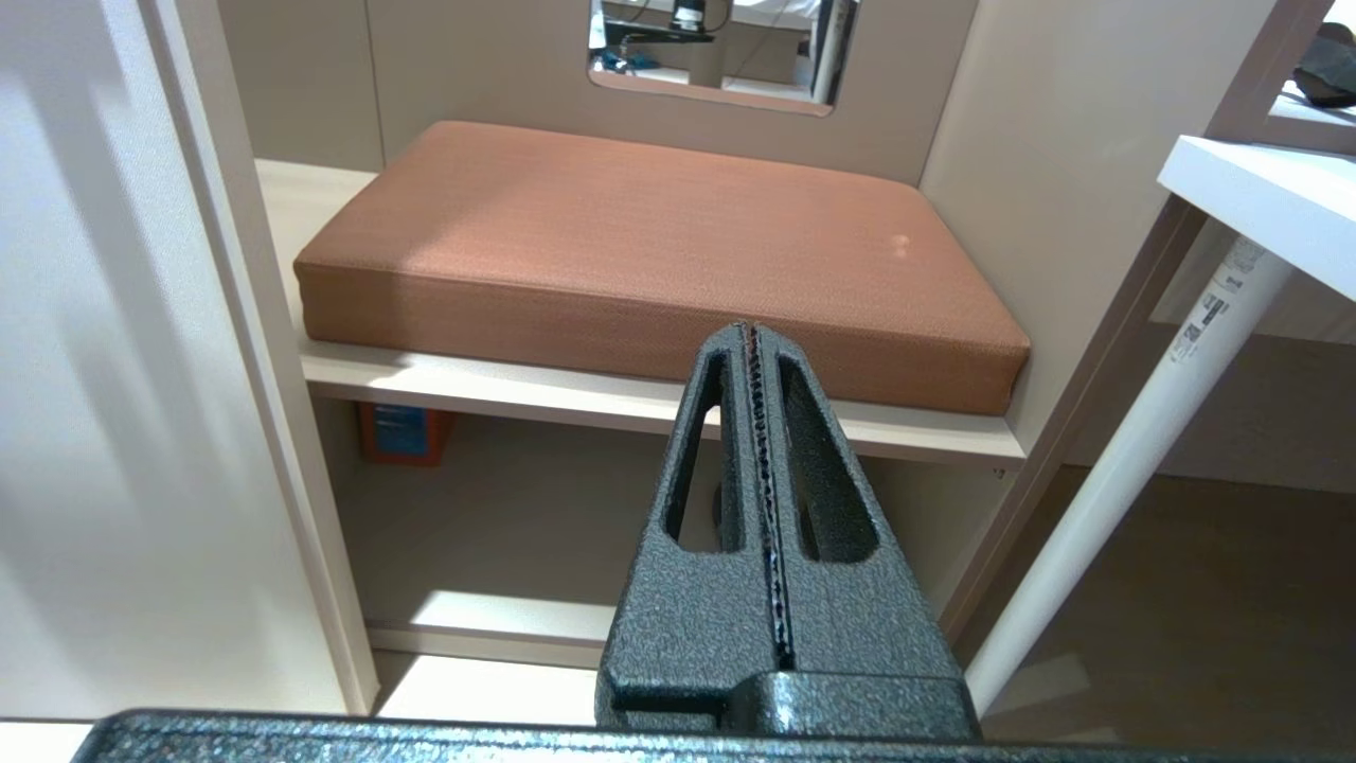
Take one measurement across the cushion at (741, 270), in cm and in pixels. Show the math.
Physical size ≈ 67.7 cm
Opposite edges: (328, 224), (1001, 300)
Size in the image = √((1001 − 328)² + (300 − 224)²) = 677 px
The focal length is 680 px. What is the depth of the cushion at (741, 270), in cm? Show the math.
Depth = focal length × physical size ÷ size in the image = 680 × 67.7 ÷ 677 = 68.0 cm
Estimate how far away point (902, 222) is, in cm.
84.8
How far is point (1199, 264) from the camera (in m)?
0.533
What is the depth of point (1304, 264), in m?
0.373
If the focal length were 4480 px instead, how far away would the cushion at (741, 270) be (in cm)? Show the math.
Depth = focal length × physical size ÷ size in the image = 4480 × 67.7 ÷ 677 = 448.0 cm
